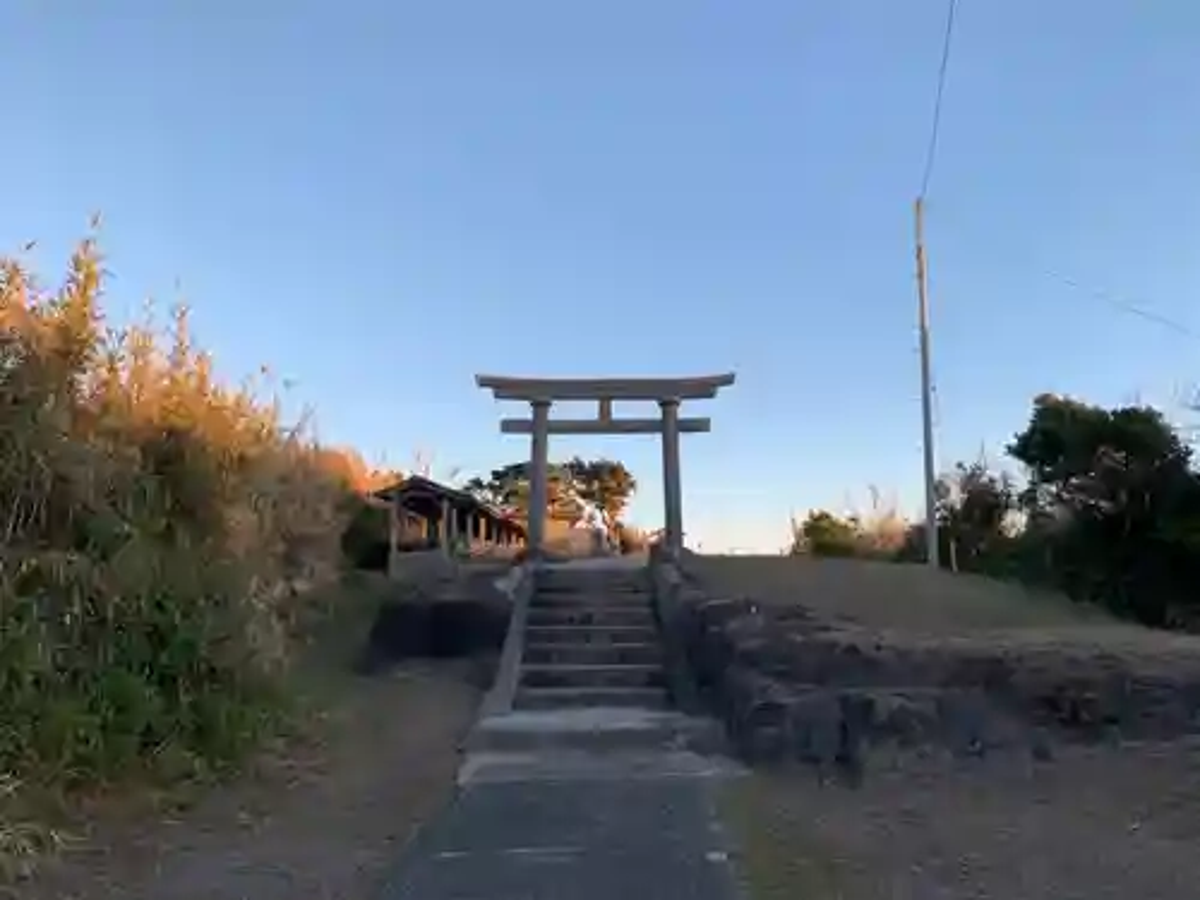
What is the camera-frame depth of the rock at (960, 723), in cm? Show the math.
Edges: (964, 692), (964, 753)
Real size across the line of sight ≈ 33.4 cm
Size in pixels = 753 - 692 = 61 px
Focal length ≈ 1180 px
Depth = focal length × real size / size in pixels = 1180 × 33.4 / 61 = 646.1 cm
